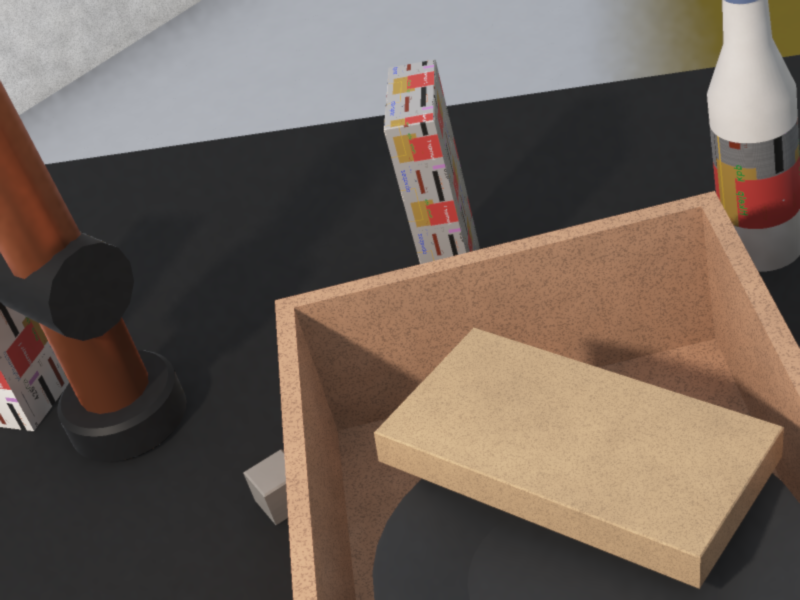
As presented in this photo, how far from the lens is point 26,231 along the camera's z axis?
2.896 ft

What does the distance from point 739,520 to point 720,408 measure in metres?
0.070

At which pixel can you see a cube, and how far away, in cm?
[270,486], 89.8 cm

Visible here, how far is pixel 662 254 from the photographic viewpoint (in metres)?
0.901

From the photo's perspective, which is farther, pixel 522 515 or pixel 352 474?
pixel 352 474

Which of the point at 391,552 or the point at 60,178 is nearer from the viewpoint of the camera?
the point at 391,552

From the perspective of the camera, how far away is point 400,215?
1.158 metres

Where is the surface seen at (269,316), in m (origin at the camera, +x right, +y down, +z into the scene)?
(-0.105, 0.013, 1.091)

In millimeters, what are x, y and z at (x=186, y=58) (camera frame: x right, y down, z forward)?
(-526, -595, 3329)

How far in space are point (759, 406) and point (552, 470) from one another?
190 mm

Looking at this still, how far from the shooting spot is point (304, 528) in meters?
0.740

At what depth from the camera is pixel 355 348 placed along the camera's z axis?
36.26 inches

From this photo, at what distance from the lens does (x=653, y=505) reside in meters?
0.702

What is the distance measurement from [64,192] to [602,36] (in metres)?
1.881

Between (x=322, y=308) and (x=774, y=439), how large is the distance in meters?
0.312

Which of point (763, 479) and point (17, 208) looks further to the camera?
point (17, 208)

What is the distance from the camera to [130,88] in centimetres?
327.3

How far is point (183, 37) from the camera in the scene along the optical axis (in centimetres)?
342.3
